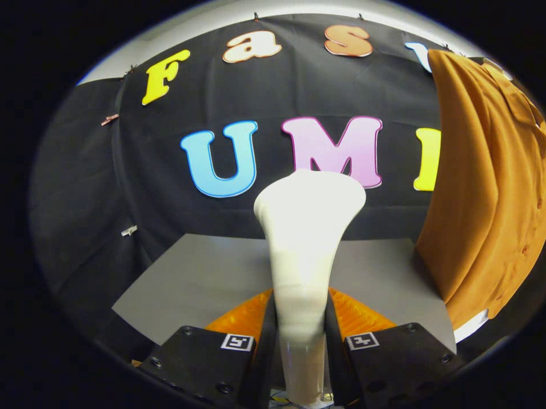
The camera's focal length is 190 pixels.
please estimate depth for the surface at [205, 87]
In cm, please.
I'd estimate 57.1 cm.
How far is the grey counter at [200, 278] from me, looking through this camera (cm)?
It's roughly 29.8 cm from the lens.
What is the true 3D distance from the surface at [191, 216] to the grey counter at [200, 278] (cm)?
Somewhere around 58.0 cm.
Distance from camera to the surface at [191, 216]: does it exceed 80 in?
No
